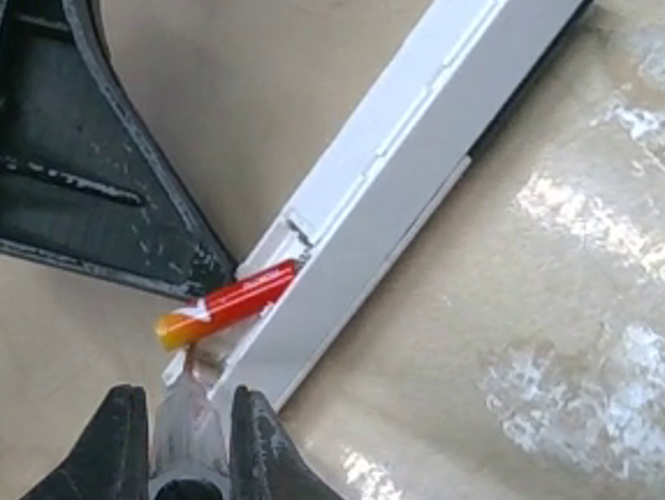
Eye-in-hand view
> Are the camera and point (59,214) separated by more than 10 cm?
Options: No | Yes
Yes
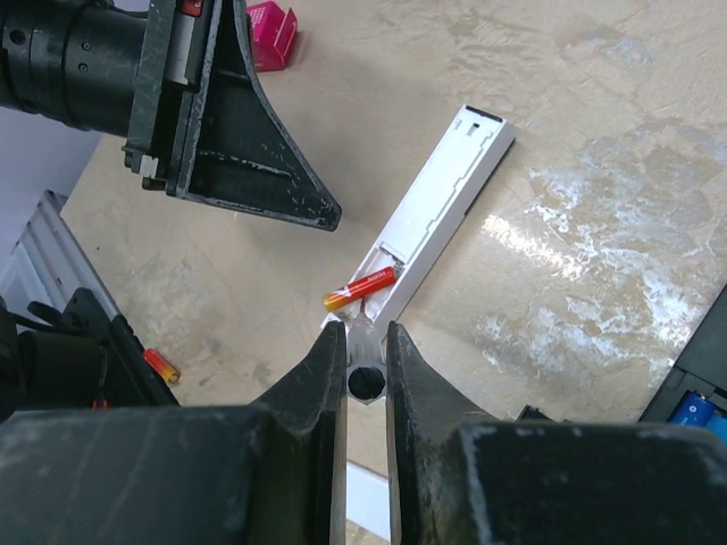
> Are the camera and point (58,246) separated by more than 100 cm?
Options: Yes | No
No
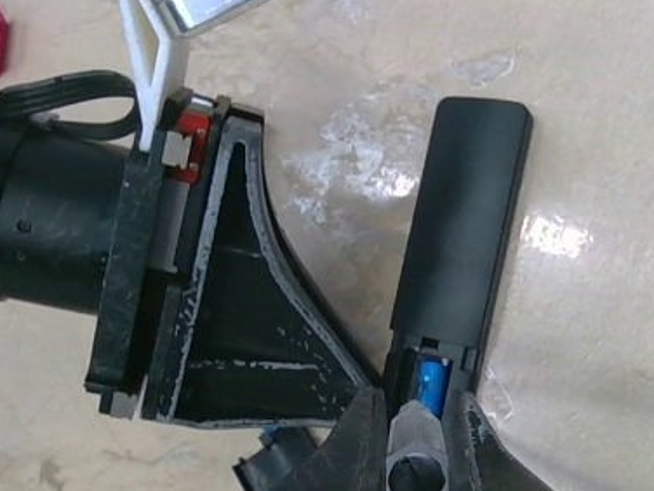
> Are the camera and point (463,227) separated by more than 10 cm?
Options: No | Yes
Yes
